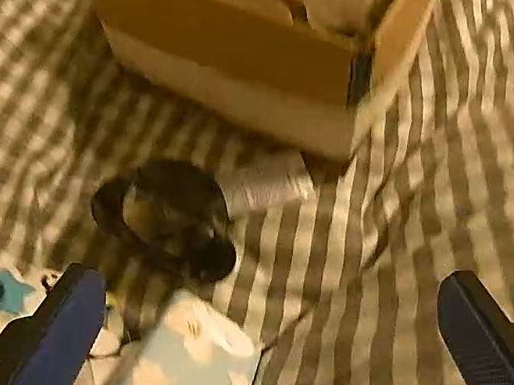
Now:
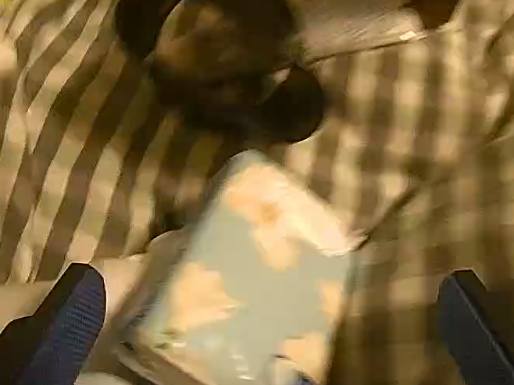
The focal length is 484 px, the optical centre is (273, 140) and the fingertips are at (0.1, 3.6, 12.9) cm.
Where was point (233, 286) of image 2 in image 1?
[169, 372]
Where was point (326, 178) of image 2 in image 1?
[243, 305]
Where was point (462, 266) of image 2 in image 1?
[322, 363]
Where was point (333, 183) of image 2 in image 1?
[248, 309]
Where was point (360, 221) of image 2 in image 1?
[265, 333]
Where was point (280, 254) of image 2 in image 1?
[201, 355]
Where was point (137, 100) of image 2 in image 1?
[108, 250]
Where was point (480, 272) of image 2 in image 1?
[331, 366]
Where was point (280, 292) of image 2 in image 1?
[200, 377]
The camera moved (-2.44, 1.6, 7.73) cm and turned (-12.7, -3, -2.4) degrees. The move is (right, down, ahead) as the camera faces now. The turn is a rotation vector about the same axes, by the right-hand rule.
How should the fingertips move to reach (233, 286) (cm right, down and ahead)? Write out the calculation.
Same point in image 1: (169, 372)
Lens distortion: too large to triangulate
Estimated depth ≈ 11.2 cm
Right of the camera = (x - centre x) · depth / focal length = (233 - 273) · 11.2 / 484 = -0.9 cm
Down from the camera = (y - centre y) · depth / focal length = (286 - 140) · 11.2 / 484 = 3.4 cm
Offset = (right, down, depth) - fingertips = (-0.9, 3.4, 11.2) - (0.1, 3.6, 12.9) = (-1.0, -0.2, -1.7) cm
Would closing now pinch that exact spot? yes
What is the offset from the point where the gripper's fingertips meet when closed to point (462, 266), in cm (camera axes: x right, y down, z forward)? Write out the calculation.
Same point in image 1: (322, 363)
Lens distortion: too large to triangulate
Estimated depth ≈ 12.4 cm
Right of the camera ≈ 5.2 cm
Down from the camera ≈ 3.5 cm
Offset = (right, down, depth) - fingertips = (5.2, 3.5, 12.4) - (0.1, 3.6, 12.9) = (5.1, -0.1, -0.5) cm
Would closing now pinch that exact spot? no
